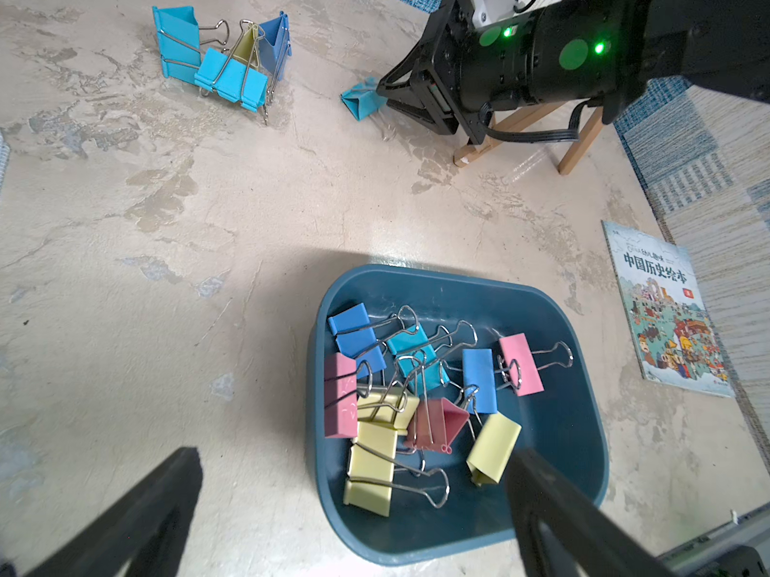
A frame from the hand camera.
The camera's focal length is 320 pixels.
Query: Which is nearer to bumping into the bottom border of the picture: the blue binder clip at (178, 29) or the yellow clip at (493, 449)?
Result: The yellow clip.
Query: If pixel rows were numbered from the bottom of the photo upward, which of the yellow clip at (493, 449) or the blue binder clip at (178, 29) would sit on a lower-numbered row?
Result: The yellow clip.
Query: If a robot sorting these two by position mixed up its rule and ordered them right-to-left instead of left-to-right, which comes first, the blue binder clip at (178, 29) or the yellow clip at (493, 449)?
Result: The yellow clip.
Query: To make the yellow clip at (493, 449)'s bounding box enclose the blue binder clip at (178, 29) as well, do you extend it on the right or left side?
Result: Left.
